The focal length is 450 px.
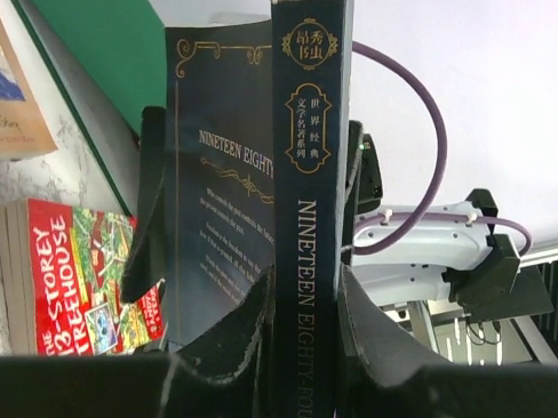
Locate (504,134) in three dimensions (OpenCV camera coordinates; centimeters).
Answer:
(41.3, -13.7, 78.9)

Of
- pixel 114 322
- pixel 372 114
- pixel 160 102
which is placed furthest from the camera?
pixel 372 114

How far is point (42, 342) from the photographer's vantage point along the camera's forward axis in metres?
0.317

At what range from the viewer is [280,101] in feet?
0.307

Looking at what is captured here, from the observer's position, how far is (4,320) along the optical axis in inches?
12.35

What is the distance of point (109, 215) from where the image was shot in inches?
16.96

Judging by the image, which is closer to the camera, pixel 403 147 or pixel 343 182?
pixel 343 182

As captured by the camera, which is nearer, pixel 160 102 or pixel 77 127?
pixel 77 127

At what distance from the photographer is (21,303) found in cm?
31.6

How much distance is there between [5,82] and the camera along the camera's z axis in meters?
0.332

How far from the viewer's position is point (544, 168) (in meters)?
0.823

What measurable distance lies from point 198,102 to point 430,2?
65.0 centimetres

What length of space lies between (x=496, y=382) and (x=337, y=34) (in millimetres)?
74

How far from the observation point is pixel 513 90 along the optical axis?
747mm

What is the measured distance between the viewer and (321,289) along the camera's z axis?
0.103 m

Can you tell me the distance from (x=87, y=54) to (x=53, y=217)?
0.185m

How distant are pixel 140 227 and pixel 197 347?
16.1 centimetres

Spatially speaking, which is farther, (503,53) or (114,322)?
(503,53)

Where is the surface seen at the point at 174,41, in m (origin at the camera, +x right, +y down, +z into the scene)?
(-0.036, -0.058, 0.159)

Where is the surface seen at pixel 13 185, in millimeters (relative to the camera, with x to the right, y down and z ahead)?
(-200, -18, 352)

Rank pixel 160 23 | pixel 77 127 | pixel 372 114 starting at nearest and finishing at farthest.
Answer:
pixel 77 127
pixel 160 23
pixel 372 114

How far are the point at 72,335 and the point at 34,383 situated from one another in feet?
1.167

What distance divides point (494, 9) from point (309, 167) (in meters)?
0.742
